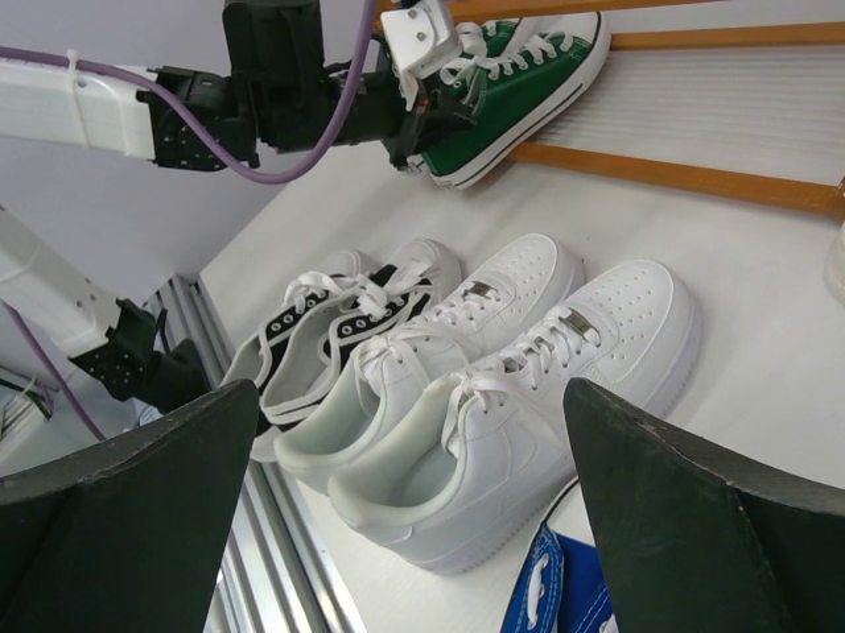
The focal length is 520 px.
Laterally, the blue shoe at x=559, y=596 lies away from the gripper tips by 7.9cm to the right.
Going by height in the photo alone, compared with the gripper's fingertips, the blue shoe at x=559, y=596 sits lower.
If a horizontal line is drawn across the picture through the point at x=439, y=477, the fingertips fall above it.
